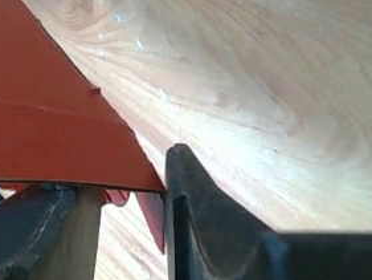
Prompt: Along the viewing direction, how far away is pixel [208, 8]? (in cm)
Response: 17.8 cm or so.

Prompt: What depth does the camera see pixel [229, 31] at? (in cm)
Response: I'd say 17.5 cm.

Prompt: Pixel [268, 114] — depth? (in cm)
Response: Roughly 17.5 cm.

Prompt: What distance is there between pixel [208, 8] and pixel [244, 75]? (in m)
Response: Roughly 0.024 m.

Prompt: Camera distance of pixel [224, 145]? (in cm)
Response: Maybe 19.4 cm.

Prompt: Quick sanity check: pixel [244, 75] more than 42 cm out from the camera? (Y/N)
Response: N

